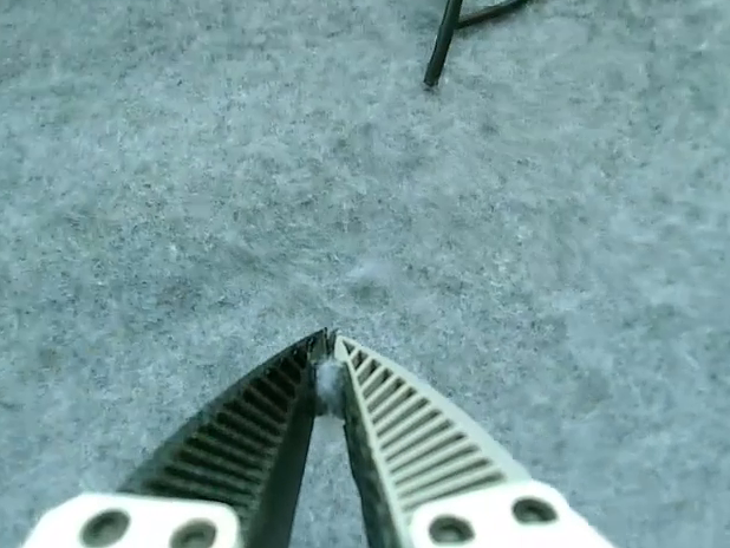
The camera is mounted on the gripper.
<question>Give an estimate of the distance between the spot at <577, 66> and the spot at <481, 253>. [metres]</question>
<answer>0.069 m</answer>
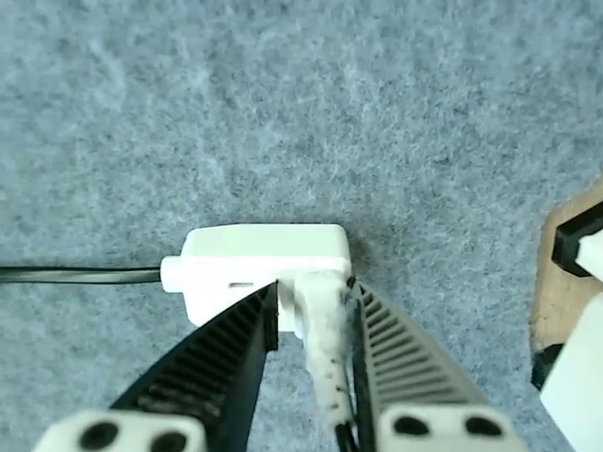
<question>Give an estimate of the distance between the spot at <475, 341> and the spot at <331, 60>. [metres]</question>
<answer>0.110 m</answer>
